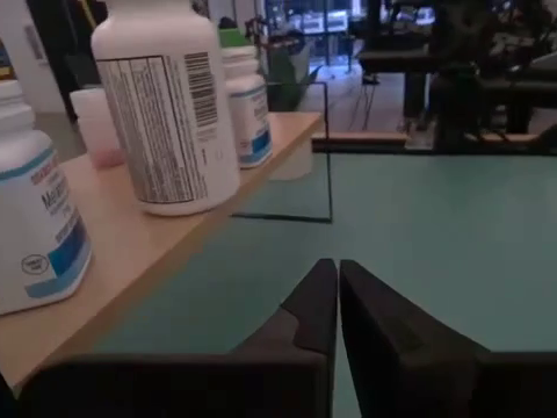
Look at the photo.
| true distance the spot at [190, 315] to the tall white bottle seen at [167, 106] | 236mm |
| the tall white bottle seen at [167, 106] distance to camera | 194mm |
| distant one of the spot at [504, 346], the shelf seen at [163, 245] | the spot at [504, 346] |
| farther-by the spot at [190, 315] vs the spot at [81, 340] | 225mm |
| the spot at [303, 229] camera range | 495mm |
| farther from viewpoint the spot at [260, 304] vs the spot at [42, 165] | the spot at [260, 304] |
